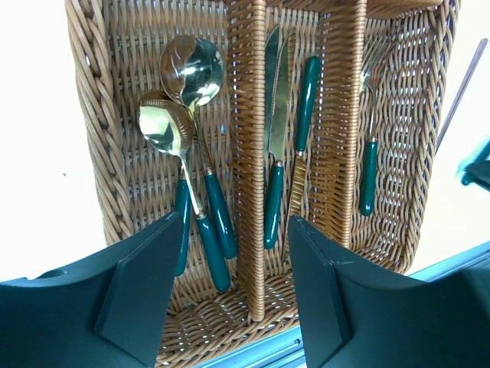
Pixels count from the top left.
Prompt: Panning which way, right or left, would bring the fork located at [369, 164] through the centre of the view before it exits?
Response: right

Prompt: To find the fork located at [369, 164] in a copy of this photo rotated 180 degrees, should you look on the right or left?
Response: left

